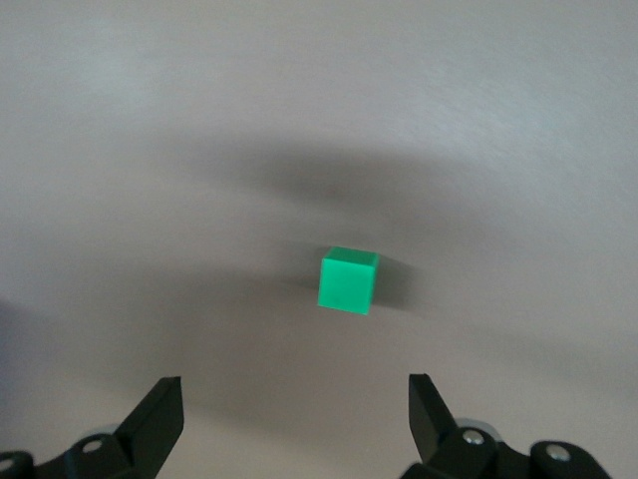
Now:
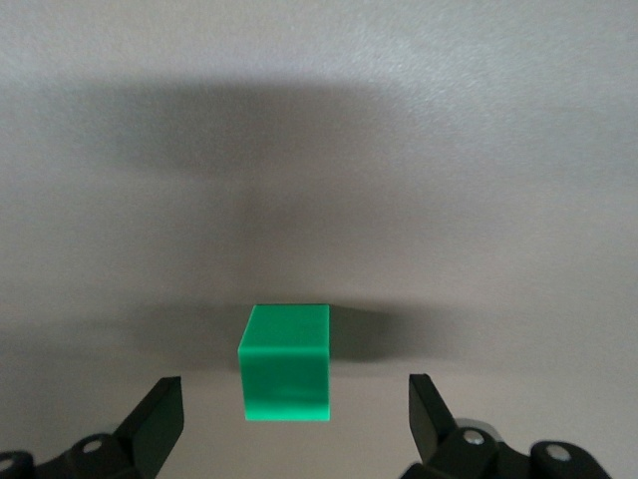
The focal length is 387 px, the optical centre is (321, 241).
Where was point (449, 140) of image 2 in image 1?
[468, 164]
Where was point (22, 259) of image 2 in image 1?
[214, 197]
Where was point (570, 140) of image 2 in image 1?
[544, 174]
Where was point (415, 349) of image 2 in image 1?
[432, 295]
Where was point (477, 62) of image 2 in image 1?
[489, 122]
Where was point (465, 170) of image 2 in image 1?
[476, 183]
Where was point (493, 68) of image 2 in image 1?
[499, 126]
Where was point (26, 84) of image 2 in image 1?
[245, 104]
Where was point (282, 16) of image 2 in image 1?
[384, 86]
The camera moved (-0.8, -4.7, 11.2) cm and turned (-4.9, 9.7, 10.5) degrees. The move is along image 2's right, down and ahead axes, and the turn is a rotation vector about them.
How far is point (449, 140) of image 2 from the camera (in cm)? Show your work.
Match in image 1: (468, 164)
Lens distortion: small
Corrected for the turn = (468, 164) rotated by (4.9, -9.7, -10.5) degrees = (381, 114)
Disparity in x = 381 − 449 = -68 px
Pixels from centre = 381 − 321 = 60 px
Depth = (focal length × move right − pixels from centre × move ahead) ÷ disparity = (387 × (-0.8) − 60 × 11.2) ÷ (-68) = (-309.6 − 672) ÷ (-68) = -981.6 ÷ (-68) = 14.4 cm
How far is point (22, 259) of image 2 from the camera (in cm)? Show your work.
Match in image 1: (214, 197)
Lens distortion: small
Corrected for the turn = (214, 197) rotated by (4.9, -9.7, -10.5) degrees = (128, 187)
Disparity in x = 128 − 22 = 106 px
Pixels from centre = 128 − 321 = -193 px
Depth = (focal length × move right − pixels from centre × move ahead) ÷ disparity = (387 × (-0.8) − (-193) × 11.2) ÷ 106 = (-309.6 − (-2161.6)) ÷ 106 = 1852 ÷ 106 = 17.5 cm
